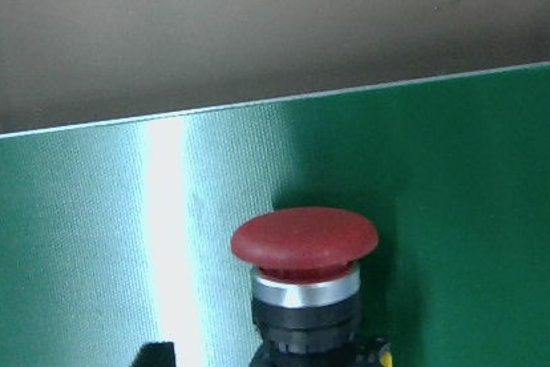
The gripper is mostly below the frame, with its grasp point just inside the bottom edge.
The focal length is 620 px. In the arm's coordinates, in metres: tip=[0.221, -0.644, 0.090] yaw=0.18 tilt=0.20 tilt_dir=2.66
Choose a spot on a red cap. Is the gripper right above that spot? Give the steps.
Red cap: pixel (296, 244)
Going straight down, the gripper lands at: (364, 340)
Error right in the image ≈ -0.016 m
Error up in the image ≈ 0.028 m
Image right, in the arm's axes = (cos(yaw), sin(yaw)) = (cos(0.18), sin(0.18)) = (0.984, 0.179)
Image up, in the arm's axes = (-sin(yaw), cos(yaw)) = (-0.179, 0.984)
Move = error right * image right + error up * image up = -0.016 * (0.984, 0.179) + 0.028 * (-0.179, 0.984) = (-0.021, 0.025) m
Target = tip + move = (0.221, -0.644) + (-0.021, 0.025) = (0.200, -0.619) m
Length of the move = sqrt((-0.021)^2 + 0.025^2) = 0.033 m
Lined up (within 0.02 m)? 0.033 >= 0.02, so no
